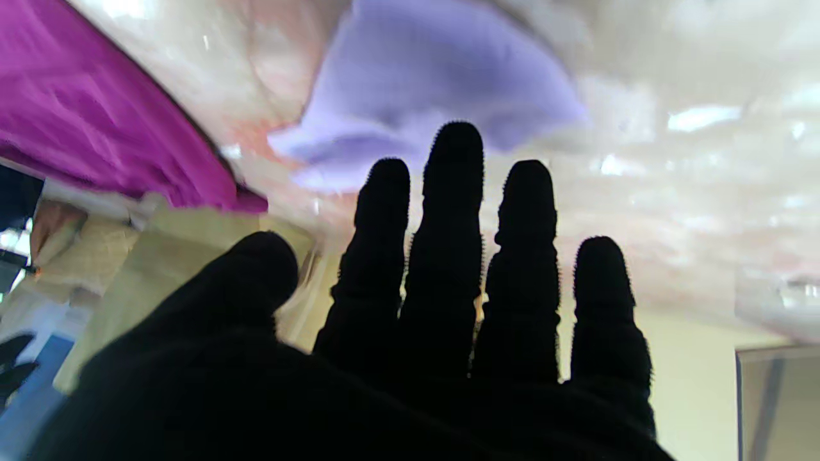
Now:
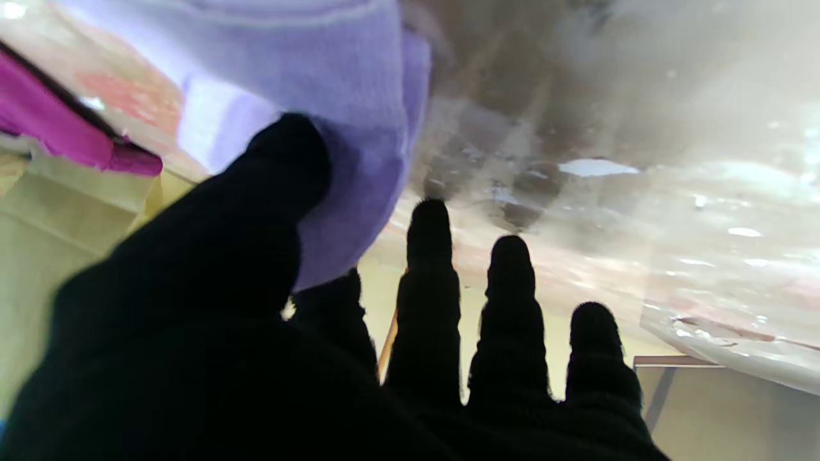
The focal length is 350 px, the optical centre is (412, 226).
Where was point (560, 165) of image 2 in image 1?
[668, 123]
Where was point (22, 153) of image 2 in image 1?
[123, 220]
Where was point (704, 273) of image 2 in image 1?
[807, 213]
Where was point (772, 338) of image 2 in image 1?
out of view
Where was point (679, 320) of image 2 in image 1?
[784, 285]
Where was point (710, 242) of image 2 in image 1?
[810, 175]
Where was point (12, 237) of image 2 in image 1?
[138, 284]
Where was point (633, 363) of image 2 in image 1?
[736, 354]
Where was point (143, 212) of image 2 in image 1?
hidden
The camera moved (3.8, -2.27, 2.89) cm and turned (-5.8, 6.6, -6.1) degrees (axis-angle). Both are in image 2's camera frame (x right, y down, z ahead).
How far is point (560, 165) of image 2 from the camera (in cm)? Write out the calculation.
Match in image 1: (668, 123)
Lens distortion: small
With the camera's turn undone = (668, 123) rotated by (5.8, -6.6, 6.1) degrees = (628, 118)
Parallax in x = 628 - 560 = 68 px
Pixels from centre = 628 - 412 = 216 px
Depth = (focal length * move right - pixels from centre * move ahead) / parallax = (350 * 3.8 - 216 * 2.89) / 68 = (1330 - 624.24) / 68 = 705.76 / 68 = 10.4 cm
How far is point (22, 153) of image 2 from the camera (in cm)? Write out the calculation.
Match in image 1: (123, 220)
Lens distortion: too large to triangulate
Depth by eye: about 79.1 cm
